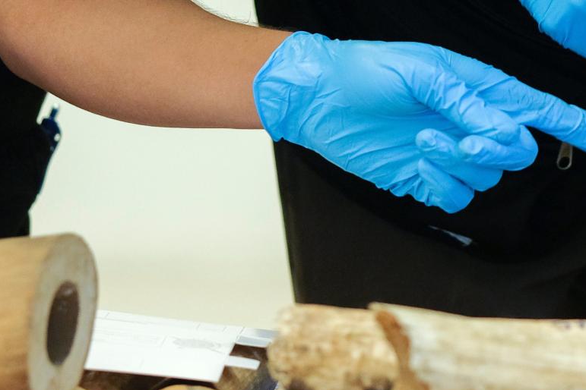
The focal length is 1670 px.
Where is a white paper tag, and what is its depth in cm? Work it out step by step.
Location: (166, 347)
Edge pixels: (91, 342), (264, 344)
Apparent size = √((264 − 91)² + (344 − 342)²) = 173 px
Actual size ≈ 9.7 cm
Depth = focal length × actual size ÷ apparent size = 1670 × 9.7 ÷ 173 = 93.6 cm
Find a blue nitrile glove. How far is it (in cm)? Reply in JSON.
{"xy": [412, 114], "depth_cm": 102.9}
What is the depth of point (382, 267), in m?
1.204
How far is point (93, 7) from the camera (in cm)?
105.8
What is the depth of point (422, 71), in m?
0.982
